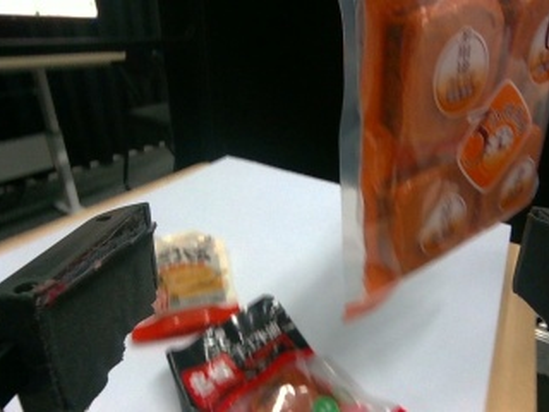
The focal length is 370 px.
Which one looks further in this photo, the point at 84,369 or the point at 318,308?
the point at 318,308

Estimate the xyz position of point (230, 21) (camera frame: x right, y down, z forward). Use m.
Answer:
(-0.158, -0.675, 1.374)

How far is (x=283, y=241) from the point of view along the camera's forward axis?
46.7 cm

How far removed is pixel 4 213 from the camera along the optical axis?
185.2 cm

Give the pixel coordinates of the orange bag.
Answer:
(441, 129)

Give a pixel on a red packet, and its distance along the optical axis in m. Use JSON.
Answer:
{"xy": [263, 368], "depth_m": 0.278}

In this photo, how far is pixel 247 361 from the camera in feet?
0.944

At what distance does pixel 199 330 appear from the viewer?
328 millimetres

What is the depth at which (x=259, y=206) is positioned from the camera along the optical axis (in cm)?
55.0

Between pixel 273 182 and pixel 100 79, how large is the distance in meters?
2.041

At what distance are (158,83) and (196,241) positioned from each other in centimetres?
243.7

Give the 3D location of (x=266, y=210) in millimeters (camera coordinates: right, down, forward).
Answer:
(-10, 6, 543)

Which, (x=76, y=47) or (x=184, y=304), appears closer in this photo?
(x=184, y=304)

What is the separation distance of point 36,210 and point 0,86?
57.3cm

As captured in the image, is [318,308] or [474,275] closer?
[318,308]

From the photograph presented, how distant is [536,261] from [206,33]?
5.114 feet

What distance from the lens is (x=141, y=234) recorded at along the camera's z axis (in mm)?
83

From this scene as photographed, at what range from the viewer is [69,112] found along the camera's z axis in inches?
85.46

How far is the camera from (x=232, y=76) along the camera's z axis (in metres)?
1.466
